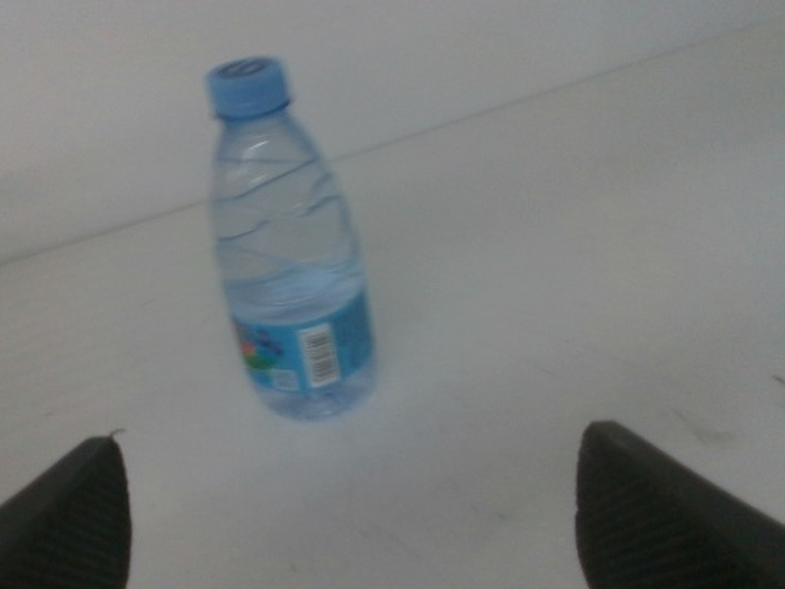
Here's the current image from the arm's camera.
The bottle at x=285, y=234 sits 19.3 centimeters from the gripper's fingertips.
